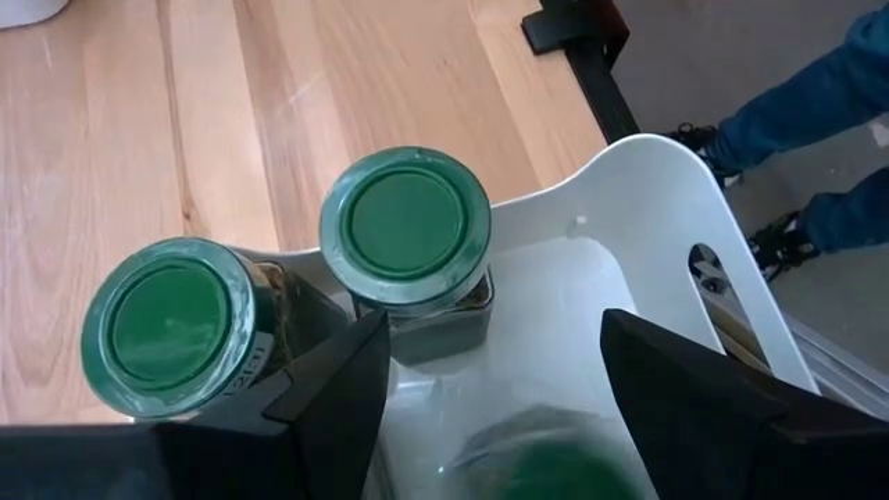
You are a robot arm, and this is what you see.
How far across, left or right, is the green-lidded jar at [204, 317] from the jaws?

Something like 7.2 centimetres left.

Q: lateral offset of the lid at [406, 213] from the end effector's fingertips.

About 2.1 centimetres left, I think.

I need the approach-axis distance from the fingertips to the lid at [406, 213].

The lid at [406, 213]: 1.7 centimetres.

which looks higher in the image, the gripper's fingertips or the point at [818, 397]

The gripper's fingertips are higher in the image.

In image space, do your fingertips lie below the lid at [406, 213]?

Yes.

